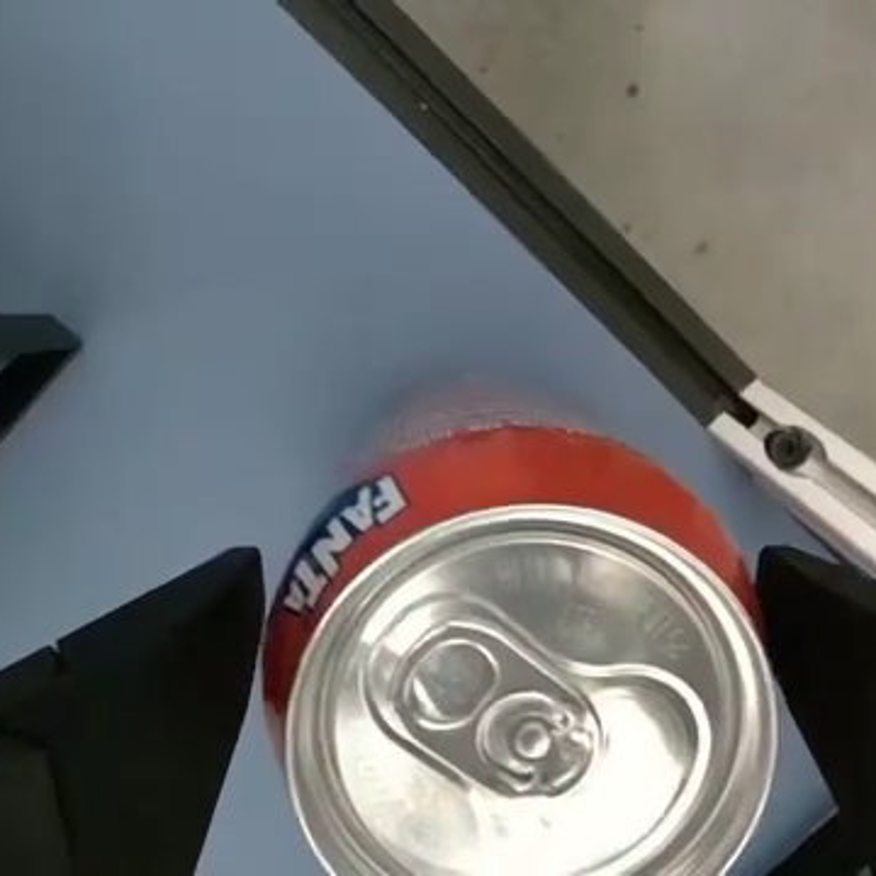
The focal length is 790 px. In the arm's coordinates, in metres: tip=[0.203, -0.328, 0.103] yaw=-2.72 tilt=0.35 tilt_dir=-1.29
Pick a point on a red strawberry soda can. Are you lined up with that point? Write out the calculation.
Red strawberry soda can: pixel (519, 692)
Going straight down, the gripper lands at: (510, 583)
Error right in the image ≈ -0.003 m
Error up in the image ≈ -0.009 m
Image right, in the arm's axes = (cos(yaw), sin(yaw)) = (cos(-2.72), sin(-2.72)) = (-0.912, -0.409)
Image up, in the arm's axes = (-sin(yaw), cos(yaw)) = (0.409, -0.912)
Move = error right × image right + error up × image up = -0.003 × (-0.912, -0.409) + (-0.009) × (0.409, -0.912) = (-0.001, 0.009) m
Target = tip + move = (0.203, -0.328) + (-0.001, 0.009) = (0.202, -0.319) m
Length of the move = √((-0.001)² + 0.009²) = 0.009 m
Lined up (within 0.02 m)? 0.009 < 0.02, so yes
